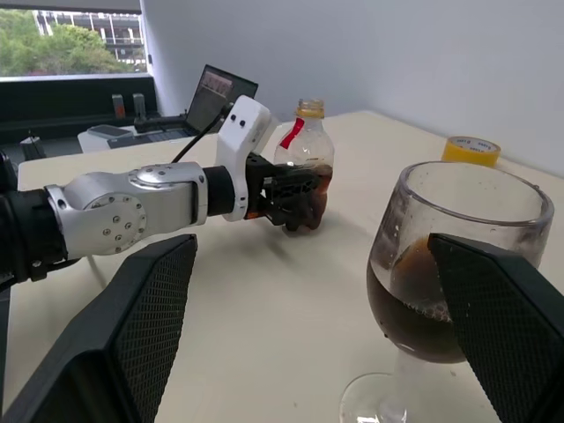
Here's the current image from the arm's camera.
- Which is closer to the camera if you compare the bottle at (310, 144) and the dark drink at (412, 317)?
- the dark drink
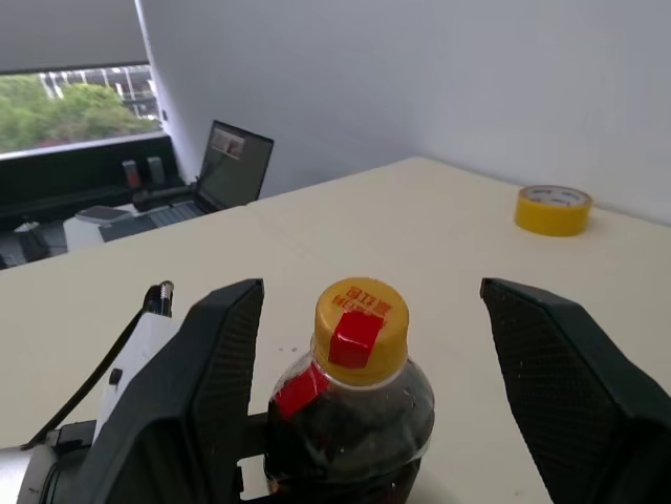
- Which is closer to the camera if you compare the surface at (600, 331) and the bottle at (351, 403)?
- the surface at (600, 331)
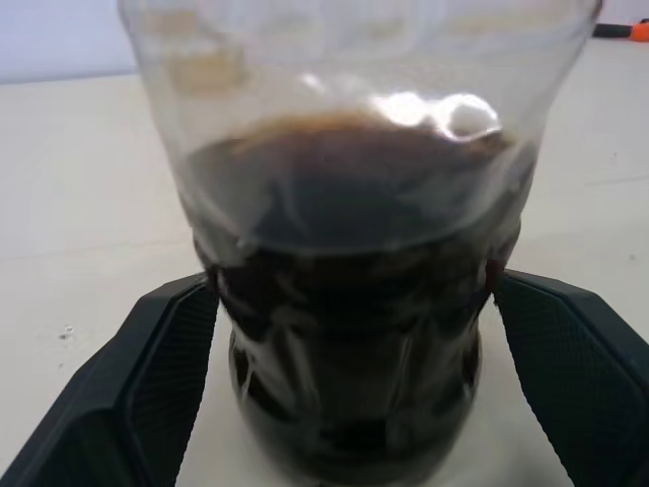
- Which is closer to the camera if you compare the surface at (253, 460) and the surface at (162, 327)?
- the surface at (162, 327)
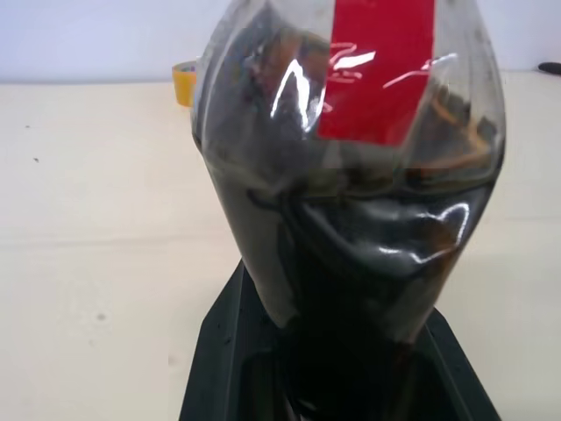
- Which is closer to the camera if you compare the surface at (316, 395) and the surface at (107, 310)?
- the surface at (316, 395)
